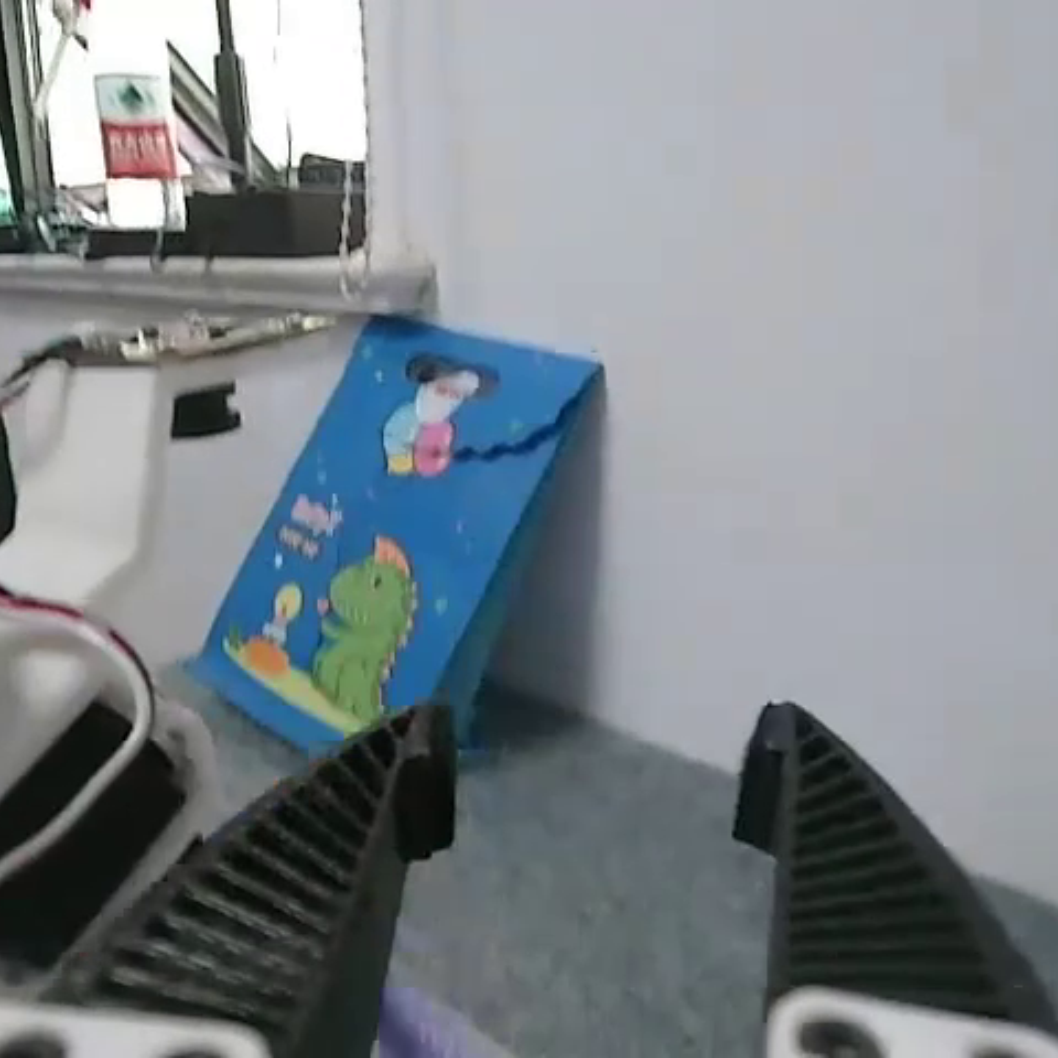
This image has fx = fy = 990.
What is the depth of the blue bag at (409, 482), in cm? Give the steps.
Physical size ≈ 25.7 cm
Opposite edges: (314, 748), (462, 335)
Size in pixels = √((462 − 314)² + (748 − 335)²) = 439 px
Distance = focal length × physical size / size in pixels = 990 × 25.7 / 439 = 58.0 cm
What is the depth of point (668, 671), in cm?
56.0
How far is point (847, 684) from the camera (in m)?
0.49
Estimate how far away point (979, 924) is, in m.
0.08
